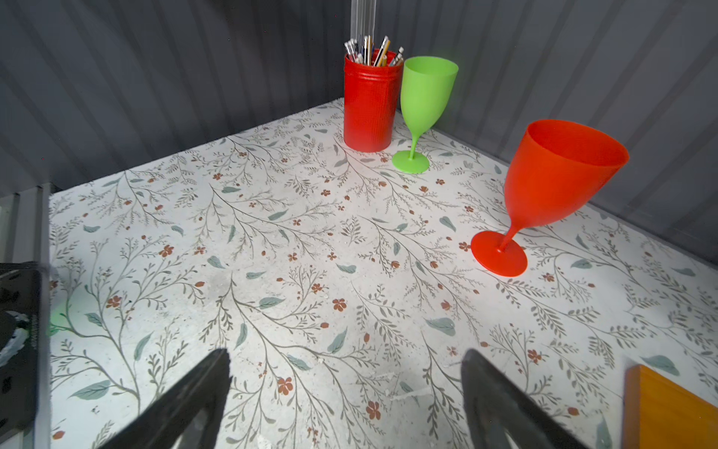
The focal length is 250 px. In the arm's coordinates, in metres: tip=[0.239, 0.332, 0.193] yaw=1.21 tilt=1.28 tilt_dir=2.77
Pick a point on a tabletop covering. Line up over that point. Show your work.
Tabletop covering: at (267, 245)
Going straight down, the gripper lands at: (337, 443)
Offset right in the image ~ -0.104 m
Offset up in the image ~ 0.207 m
Image right, in the arm's axes = (cos(yaw), sin(yaw)) = (cos(1.21), sin(1.21)) = (0.353, 0.936)
Image up, in the arm's axes = (-sin(yaw), cos(yaw)) = (-0.936, 0.353)
Move = offset right * image right + offset up * image up = -0.104 * (0.353, 0.936) + 0.207 * (-0.936, 0.353) = (-0.230, -0.024) m
Target = tip + move = (0.239, 0.332) + (-0.230, -0.024) = (0.009, 0.308) m
Length of the move = sqrt((-0.230)**2 + (-0.024)**2) = 0.231 m
Already lined up (within 0.02 m)? 0.231 >= 0.02, so no
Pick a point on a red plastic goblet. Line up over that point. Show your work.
Red plastic goblet: at (554, 175)
Going straight down, the gripper lands at: (337, 443)
Offset right in the image ~ 0.197 m
Offset up in the image ~ 0.160 m
Image right, in the arm's axes = (cos(yaw), sin(yaw)) = (cos(1.21), sin(1.21)) = (0.353, 0.936)
Image up, in the arm's axes = (-sin(yaw), cos(yaw)) = (-0.936, 0.353)
Move = offset right * image right + offset up * image up = 0.197 * (0.353, 0.936) + 0.160 * (-0.936, 0.353) = (-0.080, 0.241) m
Target = tip + move = (0.239, 0.332) + (-0.080, 0.241) = (0.159, 0.573) m
Length of the move = sqrt((-0.080)**2 + 0.241**2) = 0.254 m
Already lined up (within 0.02 m)? 0.254 >= 0.02, so no
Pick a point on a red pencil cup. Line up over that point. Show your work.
Red pencil cup: at (372, 85)
Going straight down, the gripper lands at: (337, 443)
Offset right in the image ~ 0.053 m
Offset up in the image ~ 0.436 m
Image right, in the arm's axes = (cos(yaw), sin(yaw)) = (cos(1.21), sin(1.21)) = (0.353, 0.936)
Image up, in the arm's axes = (-sin(yaw), cos(yaw)) = (-0.936, 0.353)
Move = offset right * image right + offset up * image up = 0.053 * (0.353, 0.936) + 0.436 * (-0.936, 0.353) = (-0.389, 0.204) m
Target = tip + move = (0.239, 0.332) + (-0.389, 0.204) = (-0.150, 0.536) m
Length of the move = sqrt((-0.389)**2 + 0.204**2) = 0.439 m
Already lined up (within 0.02 m)? 0.439 >= 0.02, so no
